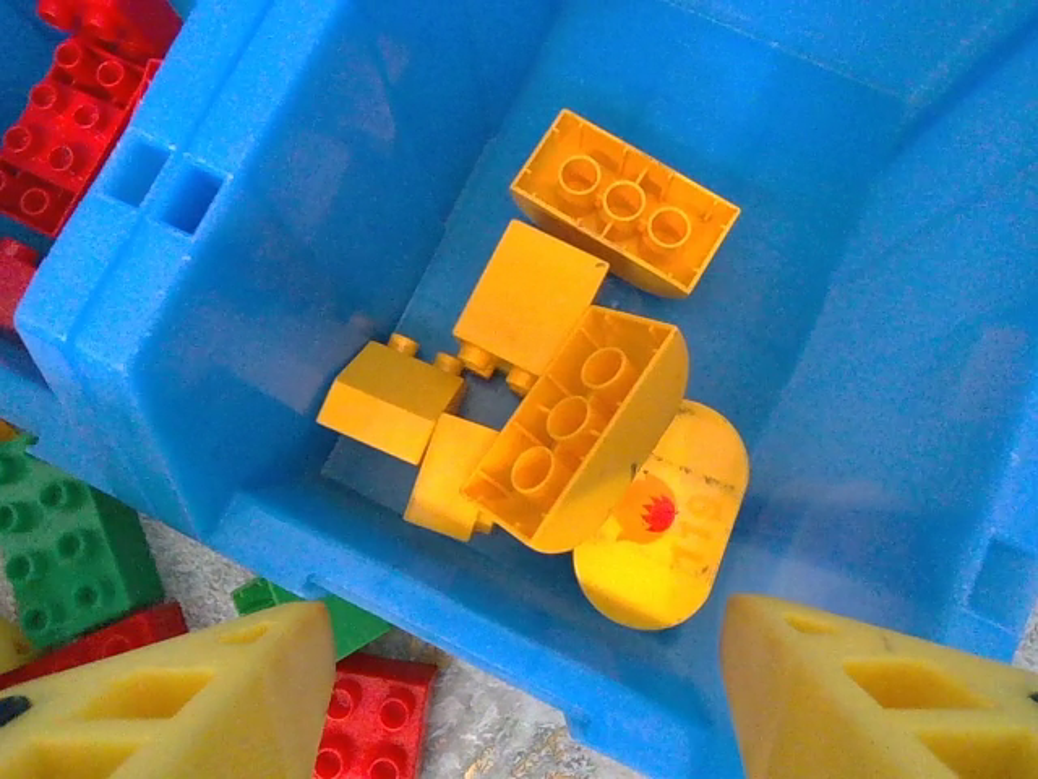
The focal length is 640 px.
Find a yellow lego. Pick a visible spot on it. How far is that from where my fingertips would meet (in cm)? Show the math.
Where the fingertips would meet: at (528, 630), depth ≈ 9.3 cm
Yellow lego: at (586, 185), depth ≈ 20.4 cm
Forward = object depth - fingertip depth = 20.4 - 9.3 = 11.1 cm
Right of the fingertips ≈ 2.0 cm
Down from the fingertips ≈ -10.1 cm
Straight-line distance = √(forward² + right² + down²) = √(11.1² + 2.0² + (-10.1)²) = 15.1 cm
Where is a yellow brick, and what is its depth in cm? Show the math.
Pixel: (386, 398)
Edges: (337, 378), (436, 420)
Span in the image = √((436 - 337)² + (420 - 378)²) = 108 px
Real span ≈ 3.0 cm
Depth = focal length · real span / span in the image = 640 · 3.0 / 108 = 17.8 cm
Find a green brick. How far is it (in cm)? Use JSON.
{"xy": [81, 572], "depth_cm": 19.0}
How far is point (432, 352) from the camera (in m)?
0.210
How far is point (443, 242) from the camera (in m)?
0.217
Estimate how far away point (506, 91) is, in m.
0.214
